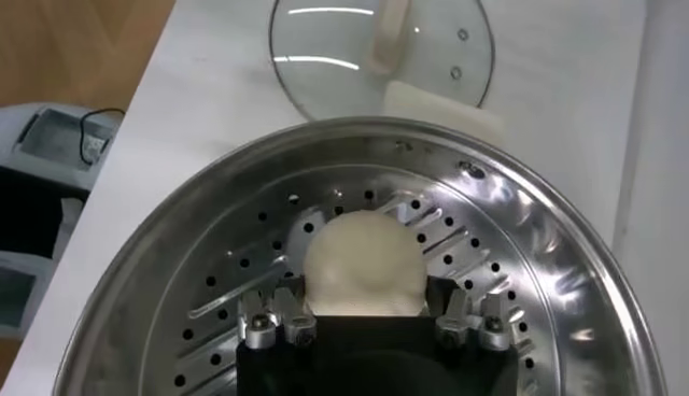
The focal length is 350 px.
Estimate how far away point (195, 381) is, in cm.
22.6
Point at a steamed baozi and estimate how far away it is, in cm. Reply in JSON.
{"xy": [361, 264], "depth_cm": 22.5}
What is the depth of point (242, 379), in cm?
13.1
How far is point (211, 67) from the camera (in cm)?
41.8
